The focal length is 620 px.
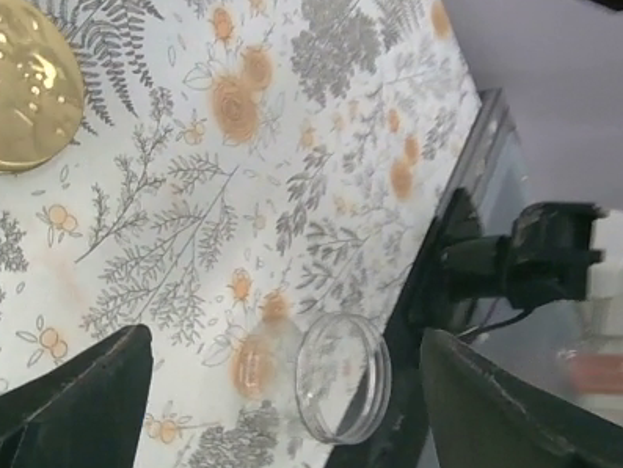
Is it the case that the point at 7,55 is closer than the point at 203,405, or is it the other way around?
the point at 7,55

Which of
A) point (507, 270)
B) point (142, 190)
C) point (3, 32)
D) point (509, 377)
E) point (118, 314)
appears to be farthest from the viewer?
point (507, 270)

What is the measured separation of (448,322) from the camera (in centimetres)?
62.2

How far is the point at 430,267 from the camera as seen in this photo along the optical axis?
0.60 metres

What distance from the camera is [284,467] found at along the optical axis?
415 mm

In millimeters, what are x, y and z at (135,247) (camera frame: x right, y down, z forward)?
(-97, 8, 338)

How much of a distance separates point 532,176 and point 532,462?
85.0 cm

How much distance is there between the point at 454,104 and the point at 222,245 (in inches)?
15.94

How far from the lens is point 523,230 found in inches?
22.47

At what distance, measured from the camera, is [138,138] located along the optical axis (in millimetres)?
348

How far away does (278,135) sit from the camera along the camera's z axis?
44.7 cm

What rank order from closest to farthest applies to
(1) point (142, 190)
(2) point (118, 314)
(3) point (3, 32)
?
(3) point (3, 32) < (2) point (118, 314) < (1) point (142, 190)

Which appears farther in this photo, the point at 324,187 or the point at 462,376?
the point at 324,187

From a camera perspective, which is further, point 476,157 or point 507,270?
point 476,157

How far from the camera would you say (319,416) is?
0.45m

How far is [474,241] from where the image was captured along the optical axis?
0.61 meters

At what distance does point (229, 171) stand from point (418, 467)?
334 millimetres

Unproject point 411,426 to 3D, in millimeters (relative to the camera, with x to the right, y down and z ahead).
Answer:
(92, 176, 557)

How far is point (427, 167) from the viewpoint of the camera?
2.068ft

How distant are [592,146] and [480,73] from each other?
175mm

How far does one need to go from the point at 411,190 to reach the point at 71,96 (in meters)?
0.37

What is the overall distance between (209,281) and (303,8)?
239mm

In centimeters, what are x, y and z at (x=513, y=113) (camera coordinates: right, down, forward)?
(26.4, -15.6, 82.1)
